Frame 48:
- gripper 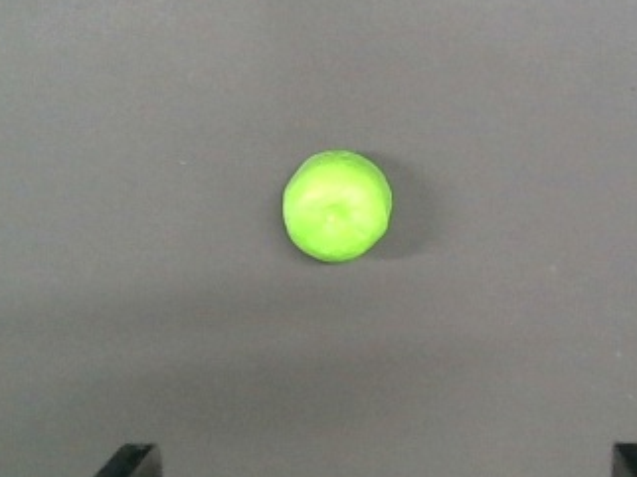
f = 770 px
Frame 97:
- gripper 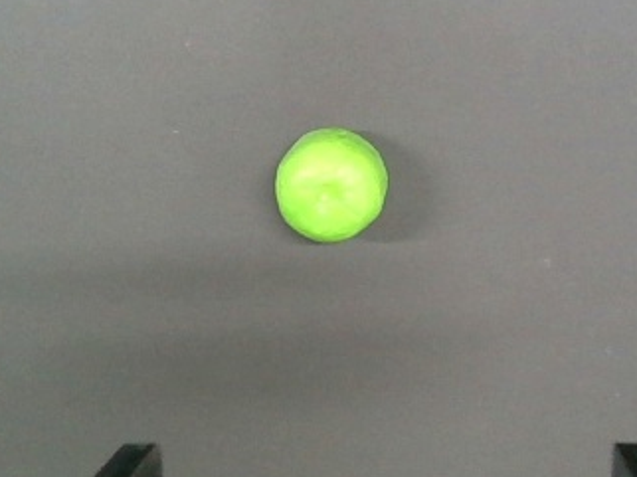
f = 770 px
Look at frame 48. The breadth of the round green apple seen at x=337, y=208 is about 8 centimetres.
